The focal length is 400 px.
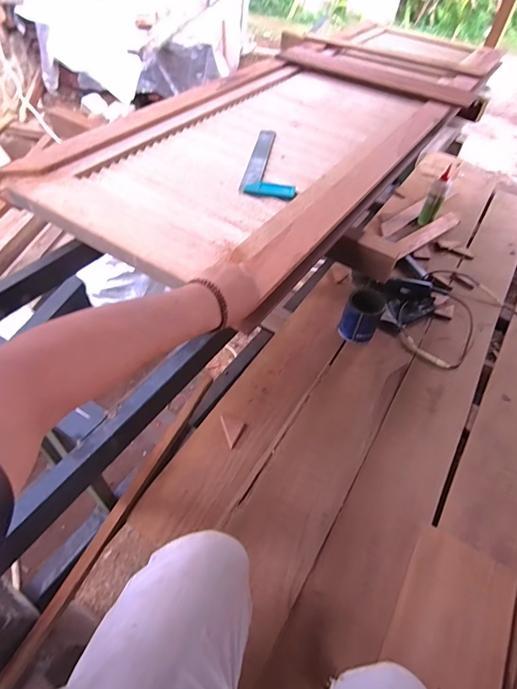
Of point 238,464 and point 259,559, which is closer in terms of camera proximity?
point 259,559

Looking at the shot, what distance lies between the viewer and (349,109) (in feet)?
3.43

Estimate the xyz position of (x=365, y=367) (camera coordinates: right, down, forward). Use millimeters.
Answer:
(305, 65, 1124)

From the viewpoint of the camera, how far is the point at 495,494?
91.3 centimetres

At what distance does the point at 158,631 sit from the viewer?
47.1cm

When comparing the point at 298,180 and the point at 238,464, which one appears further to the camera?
the point at 238,464

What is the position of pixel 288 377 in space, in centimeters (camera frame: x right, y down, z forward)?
(8.1, 9.0, 108.5)

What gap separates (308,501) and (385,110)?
3.298 feet

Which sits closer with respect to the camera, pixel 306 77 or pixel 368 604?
pixel 368 604

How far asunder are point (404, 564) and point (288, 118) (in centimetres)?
106.3

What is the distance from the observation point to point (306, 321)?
1.21 metres

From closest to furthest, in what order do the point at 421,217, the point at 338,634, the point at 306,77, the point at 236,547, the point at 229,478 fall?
the point at 236,547
the point at 338,634
the point at 229,478
the point at 306,77
the point at 421,217

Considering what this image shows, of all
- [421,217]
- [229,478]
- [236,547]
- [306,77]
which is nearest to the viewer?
[236,547]

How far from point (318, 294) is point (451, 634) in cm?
90.8

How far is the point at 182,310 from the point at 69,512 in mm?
1372

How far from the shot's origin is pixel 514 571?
0.80 metres

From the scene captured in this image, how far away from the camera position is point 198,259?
626 millimetres

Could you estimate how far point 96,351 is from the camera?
330 mm

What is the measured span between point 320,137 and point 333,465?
30.92 inches

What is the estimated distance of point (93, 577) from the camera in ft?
4.51

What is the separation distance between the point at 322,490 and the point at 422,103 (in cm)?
102.0

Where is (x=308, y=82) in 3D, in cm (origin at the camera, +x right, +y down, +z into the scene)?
(14.4, -75.5, 113.7)

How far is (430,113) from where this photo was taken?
3.282ft
